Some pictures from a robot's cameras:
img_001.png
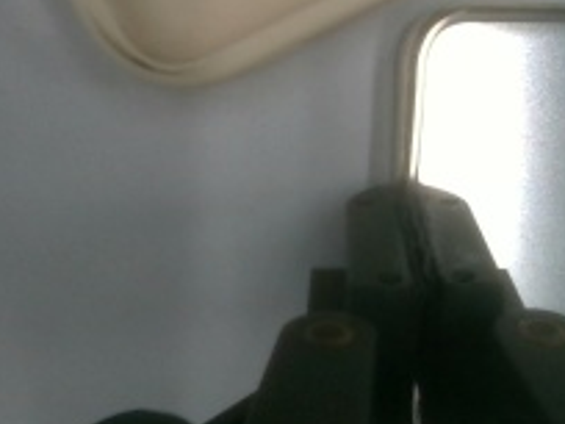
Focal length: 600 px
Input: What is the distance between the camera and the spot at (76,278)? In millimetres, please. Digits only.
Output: 109
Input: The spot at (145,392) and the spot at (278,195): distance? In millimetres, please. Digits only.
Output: 44
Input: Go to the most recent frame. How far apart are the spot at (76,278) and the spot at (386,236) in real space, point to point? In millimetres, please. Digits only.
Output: 57
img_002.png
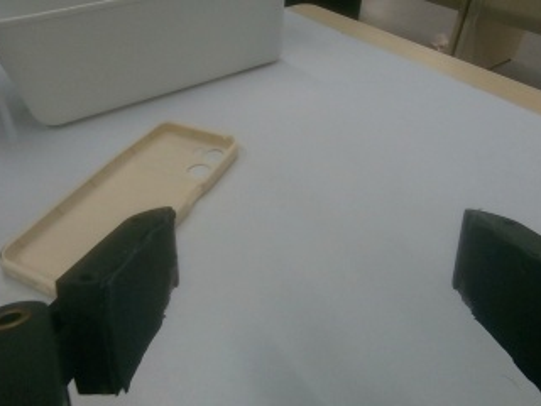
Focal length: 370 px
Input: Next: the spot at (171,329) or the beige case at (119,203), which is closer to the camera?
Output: spot at (171,329)
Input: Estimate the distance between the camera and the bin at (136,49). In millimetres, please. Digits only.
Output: 330
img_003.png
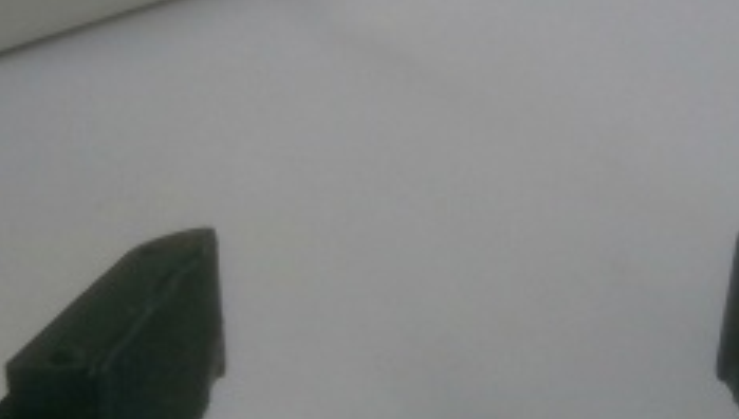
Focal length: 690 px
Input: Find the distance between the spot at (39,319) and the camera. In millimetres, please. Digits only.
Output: 234
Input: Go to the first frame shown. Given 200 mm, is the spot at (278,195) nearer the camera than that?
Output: Yes
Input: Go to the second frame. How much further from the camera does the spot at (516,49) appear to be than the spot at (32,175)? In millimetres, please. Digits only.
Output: 1706
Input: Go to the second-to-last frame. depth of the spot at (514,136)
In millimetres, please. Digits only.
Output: 309
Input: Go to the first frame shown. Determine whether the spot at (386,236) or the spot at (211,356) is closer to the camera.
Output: spot at (386,236)
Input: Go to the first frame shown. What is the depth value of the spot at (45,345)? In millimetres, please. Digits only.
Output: 111
